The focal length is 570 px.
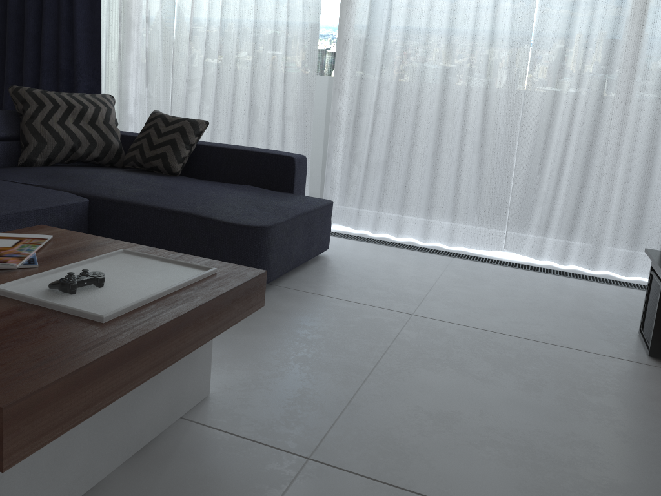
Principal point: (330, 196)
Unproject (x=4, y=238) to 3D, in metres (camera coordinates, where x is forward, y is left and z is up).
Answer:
(1.56, 0.90, -0.11)

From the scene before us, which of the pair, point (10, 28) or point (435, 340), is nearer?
point (435, 340)

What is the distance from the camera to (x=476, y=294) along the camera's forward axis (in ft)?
8.56

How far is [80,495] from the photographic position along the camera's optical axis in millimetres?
1110

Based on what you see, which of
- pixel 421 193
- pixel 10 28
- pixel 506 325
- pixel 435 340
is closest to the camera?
pixel 435 340

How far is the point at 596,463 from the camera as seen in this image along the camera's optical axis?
1376mm

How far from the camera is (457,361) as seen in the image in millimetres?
1879

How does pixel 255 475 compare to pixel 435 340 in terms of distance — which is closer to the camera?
pixel 255 475

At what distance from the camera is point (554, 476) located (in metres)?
1.31

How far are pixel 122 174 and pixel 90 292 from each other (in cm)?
185

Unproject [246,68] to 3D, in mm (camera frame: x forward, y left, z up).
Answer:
(3903, 577, 882)

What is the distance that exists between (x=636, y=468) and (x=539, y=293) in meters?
1.38

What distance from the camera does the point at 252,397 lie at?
1.54 meters

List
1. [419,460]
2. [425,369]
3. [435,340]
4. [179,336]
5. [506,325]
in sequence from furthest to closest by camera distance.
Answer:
1. [506,325]
2. [435,340]
3. [425,369]
4. [419,460]
5. [179,336]

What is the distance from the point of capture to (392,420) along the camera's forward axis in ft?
4.88

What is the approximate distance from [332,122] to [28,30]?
2.51 meters

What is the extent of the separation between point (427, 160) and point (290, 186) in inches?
35.2

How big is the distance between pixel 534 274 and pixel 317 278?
1218mm

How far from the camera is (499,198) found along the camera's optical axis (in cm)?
333

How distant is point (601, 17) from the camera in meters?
3.06

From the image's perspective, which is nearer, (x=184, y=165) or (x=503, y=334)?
(x=503, y=334)

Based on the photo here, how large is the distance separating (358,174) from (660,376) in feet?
6.89

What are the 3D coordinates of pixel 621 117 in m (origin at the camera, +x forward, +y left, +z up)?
(3.04, -1.55, 0.43)
